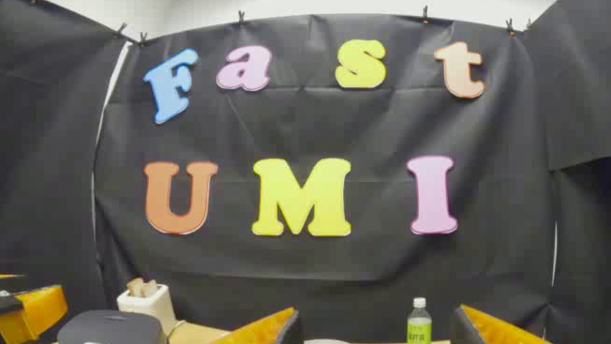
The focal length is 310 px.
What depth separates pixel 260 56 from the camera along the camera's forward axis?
119.9 centimetres

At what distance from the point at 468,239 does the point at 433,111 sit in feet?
1.86

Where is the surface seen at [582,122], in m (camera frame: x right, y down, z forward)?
(0.886, -0.221, 0.665)

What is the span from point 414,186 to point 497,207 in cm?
32.2

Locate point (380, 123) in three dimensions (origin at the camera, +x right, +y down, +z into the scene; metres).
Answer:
(0.276, -0.213, 1.106)

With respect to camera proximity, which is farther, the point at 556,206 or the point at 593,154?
the point at 556,206

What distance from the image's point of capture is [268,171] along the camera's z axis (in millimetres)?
1120

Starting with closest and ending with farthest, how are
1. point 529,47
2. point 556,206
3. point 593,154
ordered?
1. point 593,154
2. point 556,206
3. point 529,47

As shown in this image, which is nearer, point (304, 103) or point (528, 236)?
point (528, 236)

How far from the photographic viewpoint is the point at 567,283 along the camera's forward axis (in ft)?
2.21

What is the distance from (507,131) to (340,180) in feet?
2.24

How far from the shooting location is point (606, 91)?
0.54m

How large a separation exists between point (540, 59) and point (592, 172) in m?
0.62

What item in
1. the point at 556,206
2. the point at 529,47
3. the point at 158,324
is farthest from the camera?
the point at 529,47

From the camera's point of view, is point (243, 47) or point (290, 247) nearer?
point (290, 247)

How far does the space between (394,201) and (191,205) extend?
0.77 metres

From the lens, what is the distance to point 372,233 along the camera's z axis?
101.7 centimetres

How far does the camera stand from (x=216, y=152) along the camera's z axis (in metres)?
1.15

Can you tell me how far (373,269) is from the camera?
986mm

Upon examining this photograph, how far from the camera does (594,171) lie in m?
0.62

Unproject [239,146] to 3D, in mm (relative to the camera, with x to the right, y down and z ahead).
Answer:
(-259, -112, 1148)

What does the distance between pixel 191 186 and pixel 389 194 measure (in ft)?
2.48

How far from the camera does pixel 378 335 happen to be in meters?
0.93
